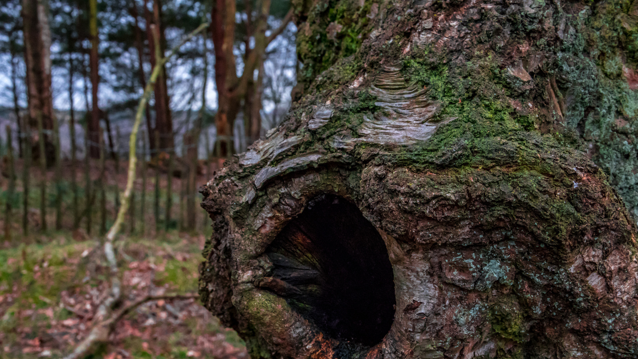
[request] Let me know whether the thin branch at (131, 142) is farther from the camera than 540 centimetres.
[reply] no
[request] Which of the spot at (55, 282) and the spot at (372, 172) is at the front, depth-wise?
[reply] the spot at (372, 172)
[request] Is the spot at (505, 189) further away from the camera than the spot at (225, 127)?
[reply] no
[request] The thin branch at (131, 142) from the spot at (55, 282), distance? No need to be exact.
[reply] around 94 centimetres
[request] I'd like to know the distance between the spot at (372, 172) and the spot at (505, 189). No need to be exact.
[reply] around 22 centimetres
